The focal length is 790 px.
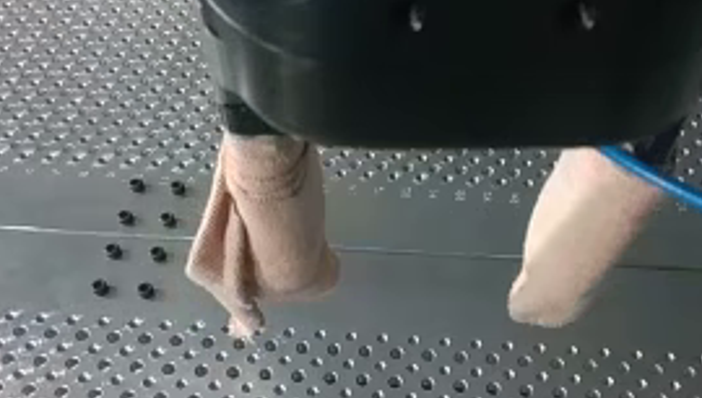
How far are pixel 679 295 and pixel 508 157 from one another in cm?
16.1

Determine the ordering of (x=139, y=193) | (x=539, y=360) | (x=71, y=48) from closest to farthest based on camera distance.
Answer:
(x=539, y=360)
(x=139, y=193)
(x=71, y=48)

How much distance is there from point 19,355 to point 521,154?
374 millimetres

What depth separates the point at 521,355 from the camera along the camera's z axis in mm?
490

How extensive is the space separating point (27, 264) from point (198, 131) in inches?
6.32

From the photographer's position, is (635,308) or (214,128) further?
(214,128)

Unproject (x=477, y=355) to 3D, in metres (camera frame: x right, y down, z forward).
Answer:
(0.079, 0.098, 0.491)

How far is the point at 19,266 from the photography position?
545 millimetres

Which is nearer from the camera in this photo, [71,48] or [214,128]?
[214,128]

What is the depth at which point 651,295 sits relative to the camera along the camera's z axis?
1.691ft

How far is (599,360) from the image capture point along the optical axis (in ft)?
1.594

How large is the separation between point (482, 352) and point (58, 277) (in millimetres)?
285

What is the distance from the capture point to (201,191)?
585 millimetres

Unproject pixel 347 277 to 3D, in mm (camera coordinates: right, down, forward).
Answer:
(-3, 53, 532)

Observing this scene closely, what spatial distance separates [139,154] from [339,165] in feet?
0.501

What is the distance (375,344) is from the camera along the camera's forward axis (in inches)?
19.61

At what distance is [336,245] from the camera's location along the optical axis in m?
0.549

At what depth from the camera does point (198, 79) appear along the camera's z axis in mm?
666

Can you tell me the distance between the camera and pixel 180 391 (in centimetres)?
48.1

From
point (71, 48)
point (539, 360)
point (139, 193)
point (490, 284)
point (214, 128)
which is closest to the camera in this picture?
point (539, 360)

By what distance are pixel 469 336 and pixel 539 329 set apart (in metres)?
0.046

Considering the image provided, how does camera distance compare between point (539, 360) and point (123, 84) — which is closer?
point (539, 360)

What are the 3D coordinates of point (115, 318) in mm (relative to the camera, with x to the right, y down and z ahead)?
(-152, 77, 516)
